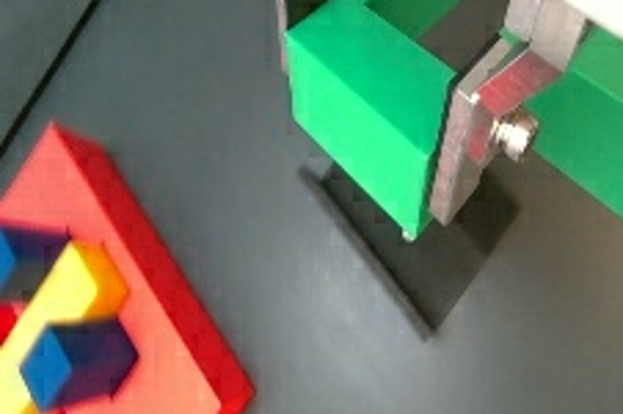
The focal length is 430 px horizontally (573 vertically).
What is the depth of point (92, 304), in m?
0.29
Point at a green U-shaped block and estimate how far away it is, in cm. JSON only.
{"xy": [365, 86], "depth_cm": 14.3}
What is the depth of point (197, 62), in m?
0.39
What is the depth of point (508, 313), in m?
0.30
